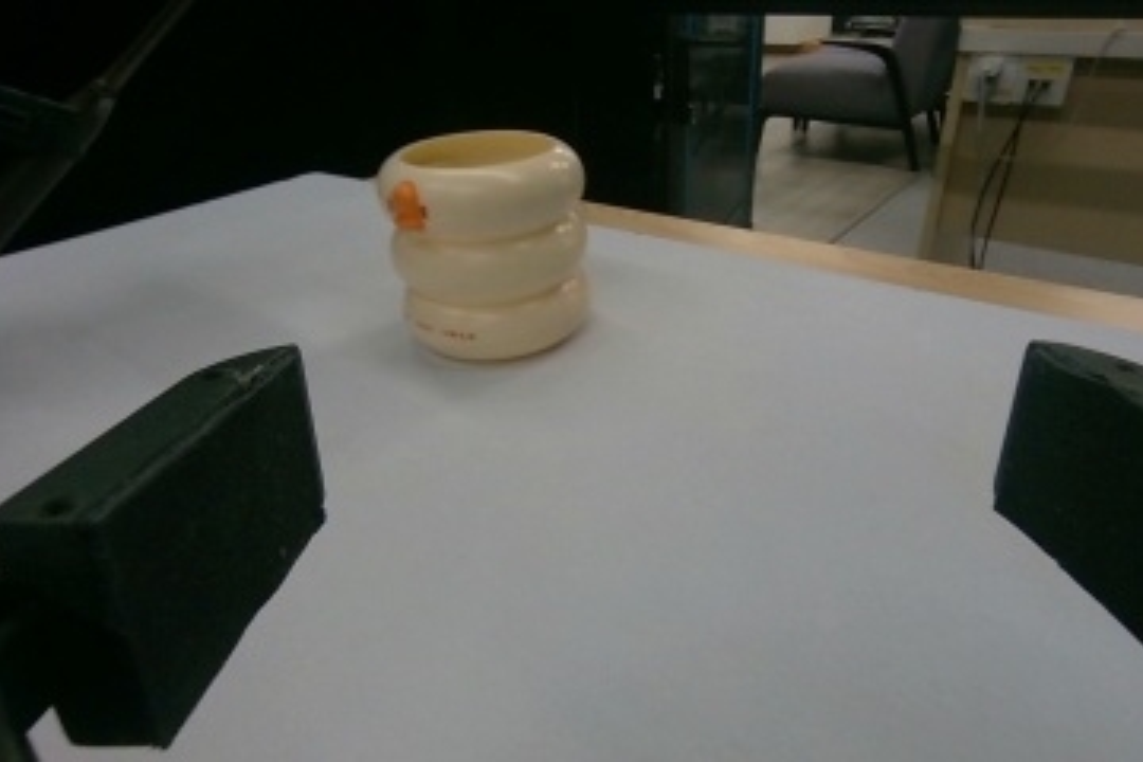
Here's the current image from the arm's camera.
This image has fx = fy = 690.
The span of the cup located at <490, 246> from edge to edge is 10 centimeters.
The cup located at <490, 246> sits 33 centimeters from the camera.
